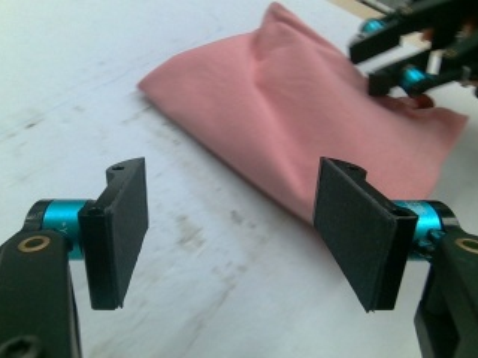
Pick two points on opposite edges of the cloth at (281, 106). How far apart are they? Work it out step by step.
Physical size ≈ 18.4 cm
Edges: (190, 51), (429, 195)
Size in pixels = √((429 - 190)² + (195 - 51)²) = 279 px
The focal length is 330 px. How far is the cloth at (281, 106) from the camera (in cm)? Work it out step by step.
Distance from the camera = focal length · physical size / size in pixels = 330 · 18.4 / 279 = 21.8 cm
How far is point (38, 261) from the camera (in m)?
0.063
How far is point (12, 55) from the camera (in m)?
0.238
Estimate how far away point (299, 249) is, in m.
0.184
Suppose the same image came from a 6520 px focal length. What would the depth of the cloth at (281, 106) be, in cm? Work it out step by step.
Distance from the camera = focal length · physical size / size in pixels = 6520 · 18.4 / 279 = 430.0 cm
